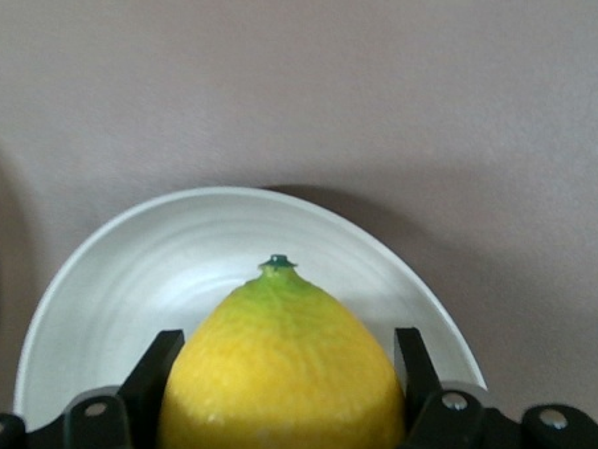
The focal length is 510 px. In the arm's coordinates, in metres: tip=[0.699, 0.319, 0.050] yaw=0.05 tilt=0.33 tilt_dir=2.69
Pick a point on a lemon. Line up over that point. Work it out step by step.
Lemon: at (283, 387)
Spot straight below the gripper: (289, 347)
Gap right in the image ≈ 0.021 m
Gap up in the image ≈ 0.013 m, after correcting for the viewing angle (in raw pixels, the point is below the landing spot)
Image right, in the arm's axes = (cos(yaw), sin(yaw)) = (cos(0.05), sin(0.05)) = (0.999, 0.050)
Image up, in the arm's axes = (-sin(yaw), cos(yaw)) = (-0.050, 0.999)
Move = gap right · image right + gap up · image up = 0.021 · (0.999, 0.050) + 0.013 · (-0.050, 0.999) = (0.020, 0.014) m
New position = tip + move = (0.699, 0.319) + (0.020, 0.014) = (0.719, 0.333) m
Length of the move = √(0.020² + 0.014²) = 0.024 m
Lined up before moving (within 0.02 m)? 0.024 ≥ 0.02, so no
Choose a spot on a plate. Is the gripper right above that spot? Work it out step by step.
Plate: at (156, 268)
Spot straight below the gripper: (289, 347)
Gap right in the image ≈ -0.072 m
Gap up in the image ≈ 0.017 m
Image right, in the arm's axes = (cos(yaw), sin(yaw)) = (cos(0.05), sin(0.05)) = (0.999, 0.050)
Image up, in the arm's axes = (-sin(yaw), cos(yaw)) = (-0.050, 0.999)
Move = gap right · image right + gap up · image up = -0.072 · (0.999, 0.050) + 0.017 · (-0.050, 0.999) = (-0.073, 0.013) m
New position = tip + move = (0.699, 0.319) + (-0.073, 0.013) = (0.626, 0.332) m
Length of the move = √((-0.073)² + 0.013²) = 0.074 m
Lined up (within 0.02 m)? 0.074 ≥ 0.02, so no
